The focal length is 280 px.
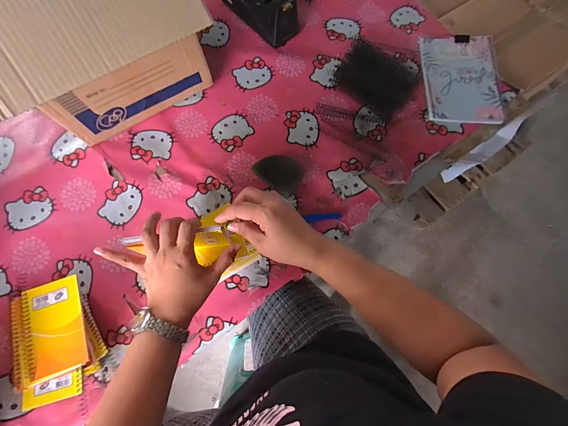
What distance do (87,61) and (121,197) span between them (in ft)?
0.892

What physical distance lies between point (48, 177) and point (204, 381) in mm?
885

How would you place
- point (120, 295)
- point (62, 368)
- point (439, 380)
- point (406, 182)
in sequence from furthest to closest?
point (406, 182)
point (120, 295)
point (62, 368)
point (439, 380)

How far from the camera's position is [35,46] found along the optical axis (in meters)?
0.314

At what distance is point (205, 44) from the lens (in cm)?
64.1

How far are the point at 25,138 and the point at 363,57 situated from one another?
72.6 centimetres

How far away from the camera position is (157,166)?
1.831 ft

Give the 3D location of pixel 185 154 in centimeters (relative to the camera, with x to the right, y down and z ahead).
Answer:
(-19.8, -11.8, 57.0)

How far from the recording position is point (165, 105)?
583 mm

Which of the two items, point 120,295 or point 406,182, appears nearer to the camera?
point 120,295

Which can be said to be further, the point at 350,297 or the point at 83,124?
the point at 83,124

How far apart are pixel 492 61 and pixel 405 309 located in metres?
0.607

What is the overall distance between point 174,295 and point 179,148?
331 millimetres

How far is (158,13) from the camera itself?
33.5 centimetres

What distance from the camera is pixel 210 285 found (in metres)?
0.370

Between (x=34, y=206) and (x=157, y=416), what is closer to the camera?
(x=157, y=416)

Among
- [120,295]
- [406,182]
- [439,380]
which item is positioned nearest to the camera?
[439,380]

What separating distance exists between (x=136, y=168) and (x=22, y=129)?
0.255 metres

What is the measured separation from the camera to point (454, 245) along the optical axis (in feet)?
3.888

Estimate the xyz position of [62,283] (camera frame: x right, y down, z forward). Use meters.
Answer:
(-0.345, 0.109, 0.443)

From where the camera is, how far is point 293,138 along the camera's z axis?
22.94 inches

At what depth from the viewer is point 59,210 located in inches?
20.96

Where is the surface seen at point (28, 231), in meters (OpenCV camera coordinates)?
(-0.465, 0.033, 0.517)
